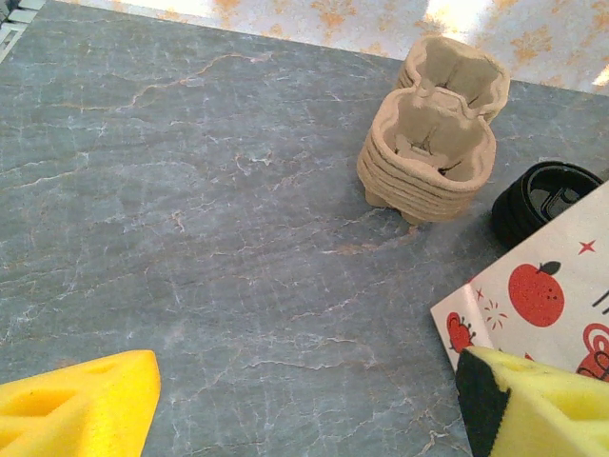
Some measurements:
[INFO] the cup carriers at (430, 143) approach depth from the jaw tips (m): 0.295
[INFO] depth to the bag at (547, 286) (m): 0.204
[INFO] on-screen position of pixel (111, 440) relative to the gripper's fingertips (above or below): below
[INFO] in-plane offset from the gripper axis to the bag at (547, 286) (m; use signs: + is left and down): [-0.134, 0.045]
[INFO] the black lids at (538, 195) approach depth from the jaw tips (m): 0.265
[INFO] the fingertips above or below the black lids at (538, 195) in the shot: below
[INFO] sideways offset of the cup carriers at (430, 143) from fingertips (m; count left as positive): -0.121
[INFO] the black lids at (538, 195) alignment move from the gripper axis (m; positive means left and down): [-0.221, 0.053]
